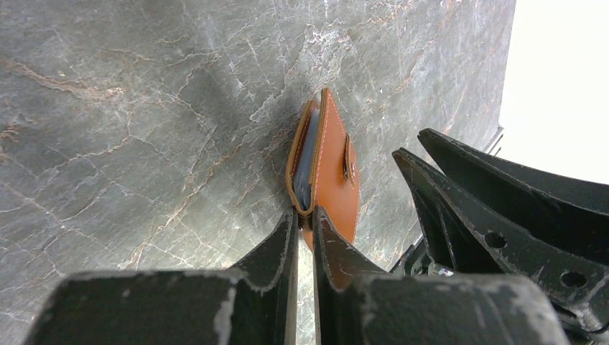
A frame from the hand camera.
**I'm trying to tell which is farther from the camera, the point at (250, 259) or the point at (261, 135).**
the point at (261, 135)

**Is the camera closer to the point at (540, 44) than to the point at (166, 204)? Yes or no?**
no

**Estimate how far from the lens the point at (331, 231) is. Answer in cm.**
about 10.6 centimetres

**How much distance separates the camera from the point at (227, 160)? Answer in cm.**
about 16.4 centimetres

